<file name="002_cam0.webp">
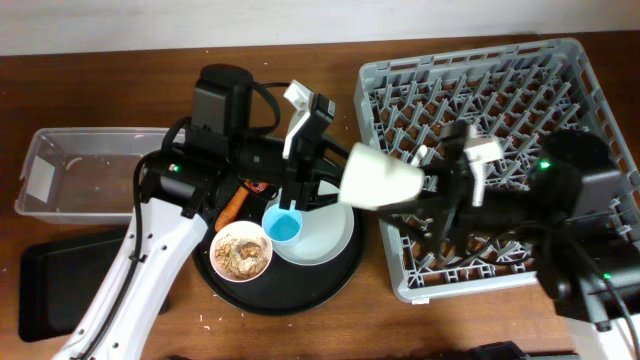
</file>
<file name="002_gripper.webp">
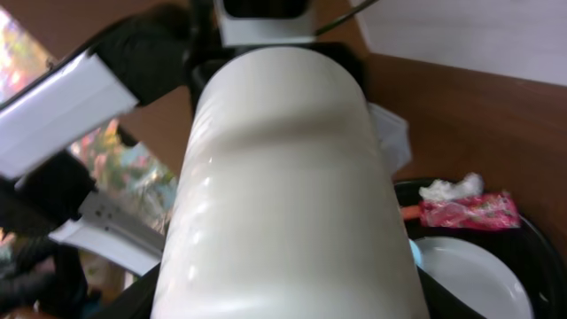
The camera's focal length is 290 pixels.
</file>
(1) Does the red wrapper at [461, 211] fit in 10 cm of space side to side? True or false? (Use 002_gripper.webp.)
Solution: True.
